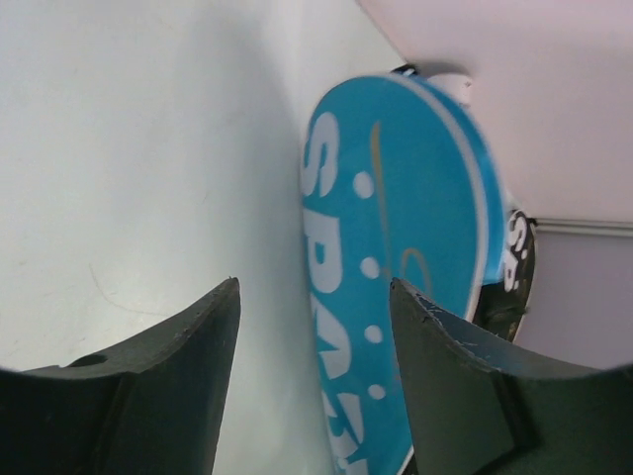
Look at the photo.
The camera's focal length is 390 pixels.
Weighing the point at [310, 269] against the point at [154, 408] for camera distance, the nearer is the point at [154, 408].
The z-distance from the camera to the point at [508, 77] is 20 inches.
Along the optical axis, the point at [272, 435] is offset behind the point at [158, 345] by 14 inches.
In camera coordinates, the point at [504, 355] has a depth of 3 inches.
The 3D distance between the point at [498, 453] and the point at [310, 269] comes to 14 inches.
